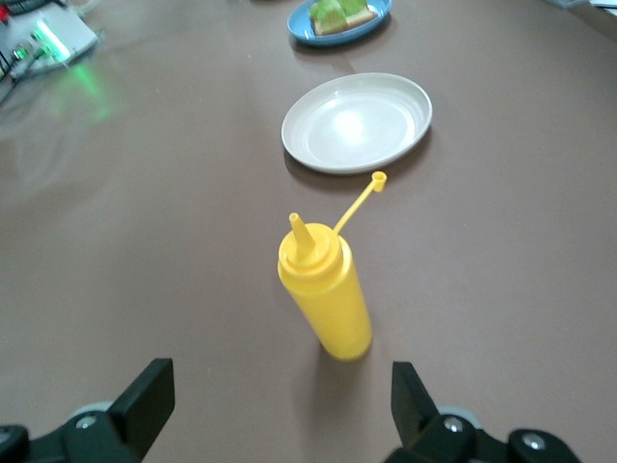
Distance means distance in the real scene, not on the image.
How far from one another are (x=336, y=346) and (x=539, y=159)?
0.312 metres

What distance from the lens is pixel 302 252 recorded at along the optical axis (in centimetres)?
21.7

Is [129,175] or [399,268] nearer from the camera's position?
[399,268]

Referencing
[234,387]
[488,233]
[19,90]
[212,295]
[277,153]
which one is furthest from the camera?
[19,90]

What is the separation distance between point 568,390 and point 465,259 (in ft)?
0.433

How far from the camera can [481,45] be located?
22.49 inches

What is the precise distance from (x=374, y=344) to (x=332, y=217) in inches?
6.26

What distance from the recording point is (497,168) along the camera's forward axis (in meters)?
0.420

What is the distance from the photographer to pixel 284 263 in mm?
224

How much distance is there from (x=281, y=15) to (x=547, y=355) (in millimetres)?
815

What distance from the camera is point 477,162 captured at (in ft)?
1.417

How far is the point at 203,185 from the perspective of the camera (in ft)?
1.720

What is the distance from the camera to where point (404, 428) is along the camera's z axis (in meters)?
0.127

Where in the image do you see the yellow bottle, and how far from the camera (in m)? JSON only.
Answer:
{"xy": [332, 305], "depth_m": 0.237}

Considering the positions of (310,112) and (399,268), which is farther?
(310,112)

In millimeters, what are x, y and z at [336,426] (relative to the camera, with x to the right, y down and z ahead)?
(21, 157, 300)

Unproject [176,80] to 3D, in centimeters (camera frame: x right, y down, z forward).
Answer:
(-26.9, -30.6, 74.3)

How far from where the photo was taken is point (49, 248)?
20.50 inches
